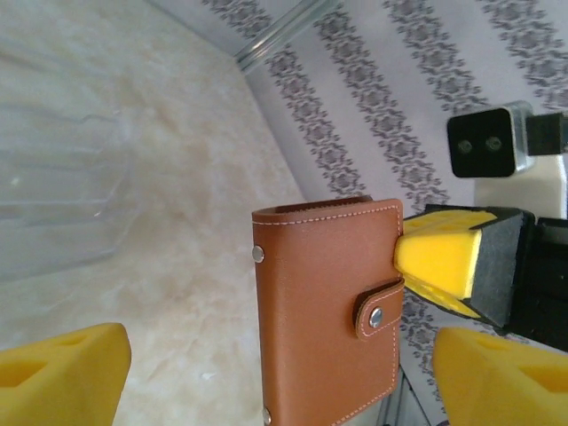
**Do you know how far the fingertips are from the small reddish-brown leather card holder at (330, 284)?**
~2.3 inches.

